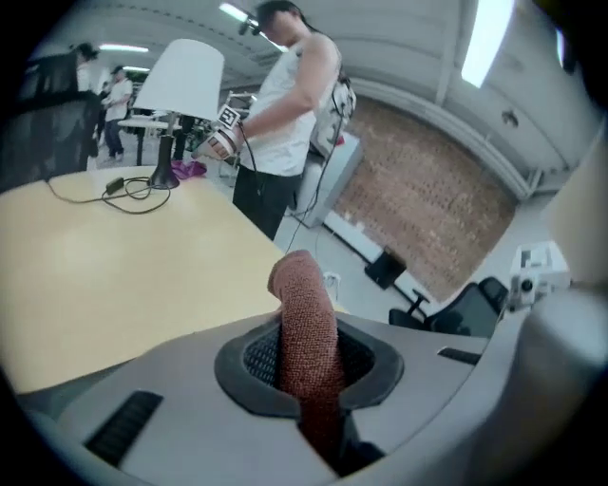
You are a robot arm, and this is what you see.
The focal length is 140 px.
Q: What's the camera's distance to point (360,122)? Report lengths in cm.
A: 208.2
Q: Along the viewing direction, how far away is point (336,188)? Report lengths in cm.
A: 225.5
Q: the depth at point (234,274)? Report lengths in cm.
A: 22.2
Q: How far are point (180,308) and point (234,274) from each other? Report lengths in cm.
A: 9.7
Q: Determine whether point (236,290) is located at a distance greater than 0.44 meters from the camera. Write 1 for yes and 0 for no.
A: 0
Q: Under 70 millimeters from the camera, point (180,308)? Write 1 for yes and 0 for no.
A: 0
